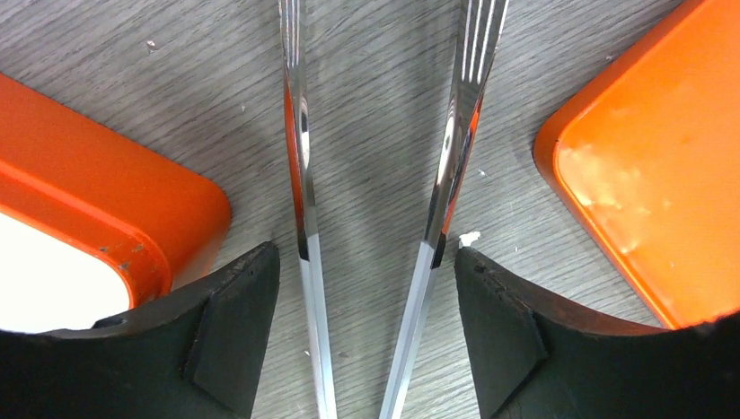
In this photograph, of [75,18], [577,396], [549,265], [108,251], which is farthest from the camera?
[549,265]

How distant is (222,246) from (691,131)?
0.178m

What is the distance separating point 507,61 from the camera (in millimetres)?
130

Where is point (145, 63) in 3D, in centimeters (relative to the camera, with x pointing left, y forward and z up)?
(7.6, 13.0, 4.9)

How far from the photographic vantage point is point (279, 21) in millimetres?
127

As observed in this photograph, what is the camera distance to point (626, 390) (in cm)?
5.5

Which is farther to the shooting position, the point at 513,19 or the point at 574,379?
the point at 513,19

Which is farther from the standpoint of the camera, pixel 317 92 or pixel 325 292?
pixel 325 292

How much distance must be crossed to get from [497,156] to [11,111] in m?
0.154

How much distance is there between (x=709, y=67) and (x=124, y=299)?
0.190 m

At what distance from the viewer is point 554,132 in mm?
126

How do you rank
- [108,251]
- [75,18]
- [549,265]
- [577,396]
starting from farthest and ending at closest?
[549,265]
[75,18]
[108,251]
[577,396]

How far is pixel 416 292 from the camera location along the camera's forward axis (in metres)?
0.157

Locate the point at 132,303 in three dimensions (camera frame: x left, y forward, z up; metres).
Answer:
(0.055, 0.090, -0.022)

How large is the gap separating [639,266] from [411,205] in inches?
3.71

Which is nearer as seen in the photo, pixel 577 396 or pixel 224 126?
pixel 577 396

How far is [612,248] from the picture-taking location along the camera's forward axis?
0.145 m

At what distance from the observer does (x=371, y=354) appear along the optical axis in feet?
0.548

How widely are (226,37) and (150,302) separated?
8.8 centimetres

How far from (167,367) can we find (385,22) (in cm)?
11.4

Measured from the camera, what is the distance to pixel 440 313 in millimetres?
161

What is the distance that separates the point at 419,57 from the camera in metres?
0.130

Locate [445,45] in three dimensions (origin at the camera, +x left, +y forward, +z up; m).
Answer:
(-0.025, 0.129, 0.055)
